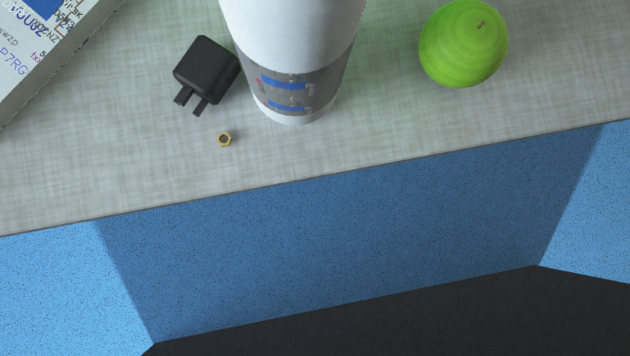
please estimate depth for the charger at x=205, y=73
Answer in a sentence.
The range from the camera to the charger at x=205, y=73 is 389 millimeters.

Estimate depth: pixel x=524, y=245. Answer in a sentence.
As far as I can tell, pixel x=524, y=245 is 1302 millimeters from the camera.

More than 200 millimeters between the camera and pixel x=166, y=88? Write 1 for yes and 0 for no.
1

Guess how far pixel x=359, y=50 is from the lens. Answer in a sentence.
From the viewpoint of this photo, pixel x=359, y=50 is 438 millimeters away.

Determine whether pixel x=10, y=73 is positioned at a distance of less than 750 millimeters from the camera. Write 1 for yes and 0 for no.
1

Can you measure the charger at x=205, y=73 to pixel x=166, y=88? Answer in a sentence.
The 3D distance between the charger at x=205, y=73 and pixel x=166, y=88 comes to 62 millimeters.

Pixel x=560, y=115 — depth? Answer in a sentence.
Pixel x=560, y=115 lies at roughly 440 millimeters from the camera.

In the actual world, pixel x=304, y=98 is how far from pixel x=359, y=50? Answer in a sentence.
From pixel x=304, y=98 to pixel x=359, y=50 it is 137 millimeters.

